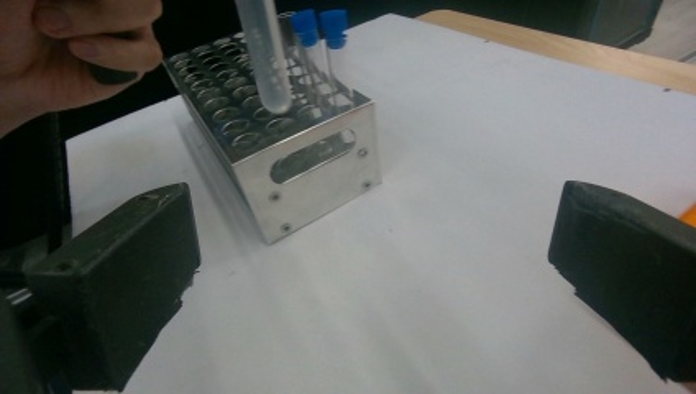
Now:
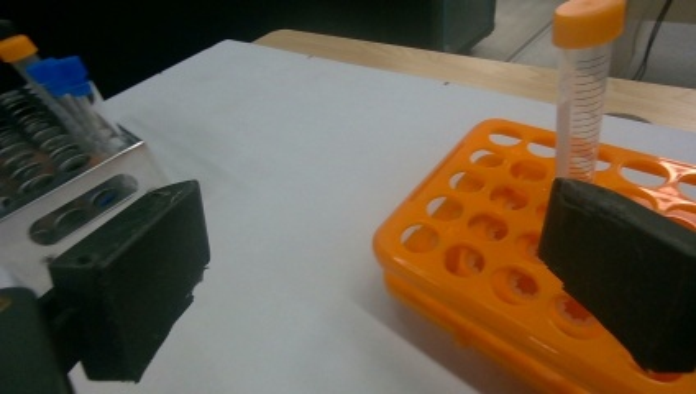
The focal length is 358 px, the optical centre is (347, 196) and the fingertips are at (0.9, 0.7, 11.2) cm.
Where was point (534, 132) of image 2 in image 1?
out of view
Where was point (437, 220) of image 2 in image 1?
out of view
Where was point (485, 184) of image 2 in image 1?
out of view
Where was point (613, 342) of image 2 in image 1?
out of view
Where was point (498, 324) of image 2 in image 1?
out of view
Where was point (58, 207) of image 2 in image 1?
[296, 150]
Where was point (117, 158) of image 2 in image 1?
[348, 114]
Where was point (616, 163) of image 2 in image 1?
out of view
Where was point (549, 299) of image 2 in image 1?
out of view
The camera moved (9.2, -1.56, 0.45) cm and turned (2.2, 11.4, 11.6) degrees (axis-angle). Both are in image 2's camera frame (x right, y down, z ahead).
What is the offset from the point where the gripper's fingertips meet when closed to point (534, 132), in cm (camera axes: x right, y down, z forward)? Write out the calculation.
Same point in image 1: out of view, so can't triangulate
Depth by eye ≈ 20.7 cm
Right of the camera = (x - centre x) · depth / focal length = (534 - 347) · 20.7 / 358 = 10.8 cm
Down from the camera = (y - centre y) · depth / focal length = (132 - 196) · 20.7 / 358 = -3.7 cm
From the fingertips = (right, down, depth) - fingertips = (10.8, -3.7, 20.7) - (0.9, 0.7, 11.2) = (9.9, -4.4, 9.5) cm
Between the fingers? no
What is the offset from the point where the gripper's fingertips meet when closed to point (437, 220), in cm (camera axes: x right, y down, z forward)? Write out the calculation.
Same point in image 1: out of view, so can't triangulate
Depth by eye ≈ 17.3 cm
Right of the camera = (x - centre x) · depth / focal length = (437 - 347) · 17.3 / 358 = 4.3 cm
Down from the camera = (y - centre y) · depth / focal length = (220 - 196) · 17.3 / 358 = 1.2 cm
From the fingertips = (right, down, depth) - fingertips = (4.3, 1.2, 17.3) - (0.9, 0.7, 11.2) = (3.4, 0.5, 6.1) cm
Between the fingers? no
